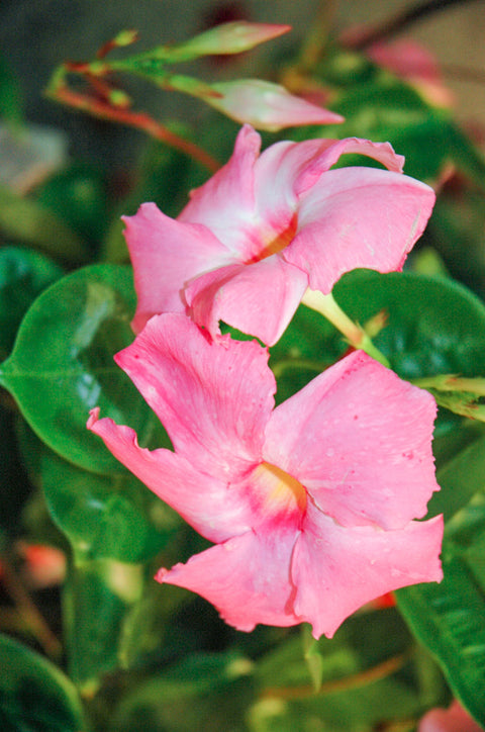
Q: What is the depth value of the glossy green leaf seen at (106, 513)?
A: Looks like 240 mm.
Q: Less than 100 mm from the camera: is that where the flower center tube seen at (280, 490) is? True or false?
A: false
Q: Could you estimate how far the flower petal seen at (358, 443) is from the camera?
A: About 183 mm from the camera.
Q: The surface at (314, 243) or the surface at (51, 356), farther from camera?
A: The surface at (51, 356), I'd say.
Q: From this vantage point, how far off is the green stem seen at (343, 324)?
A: Estimated at 209 mm.
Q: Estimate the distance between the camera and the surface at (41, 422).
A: Looks like 221 mm.
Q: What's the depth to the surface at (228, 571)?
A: Its depth is about 198 mm.
